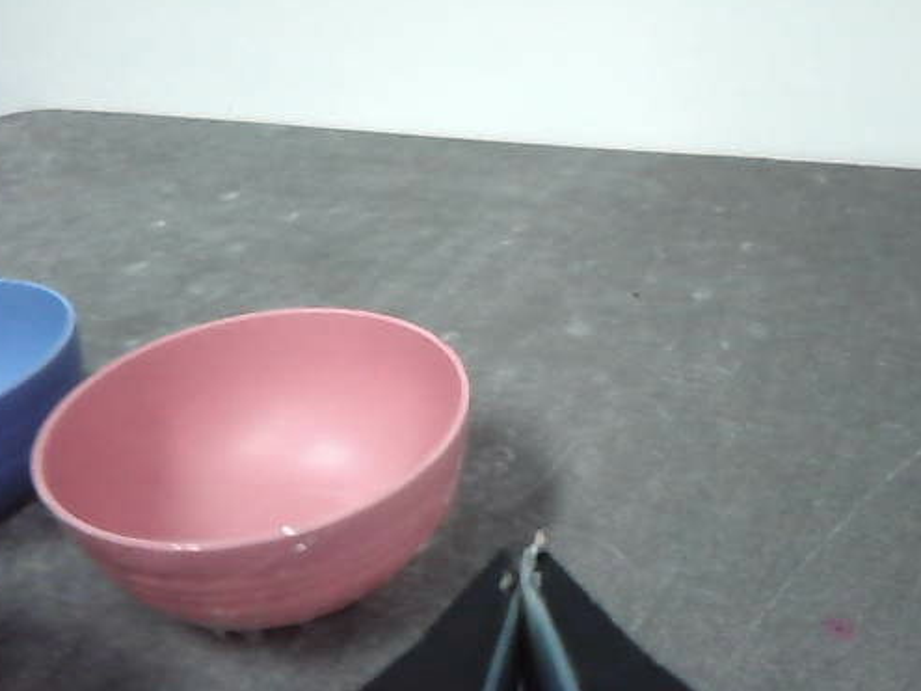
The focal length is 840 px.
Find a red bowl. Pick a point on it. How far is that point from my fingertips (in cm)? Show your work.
Where the fingertips would meet: at (522, 569), depth ≈ 13.4 cm
Red bowl: at (257, 464), depth ≈ 36.5 cm
Forward = object depth - fingertip depth = 36.5 - 13.4 = 23.1 cm
Right of the fingertips ≈ -11.5 cm
Down from the fingertips ≈ -0.1 cm
Distance = √(forward² + right² + down²) = √(23.1² + (-11.5)² + (-0.1)²) = 25.8 cm
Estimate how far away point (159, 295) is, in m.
0.55
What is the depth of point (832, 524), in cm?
34.7
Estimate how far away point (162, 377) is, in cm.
34.4
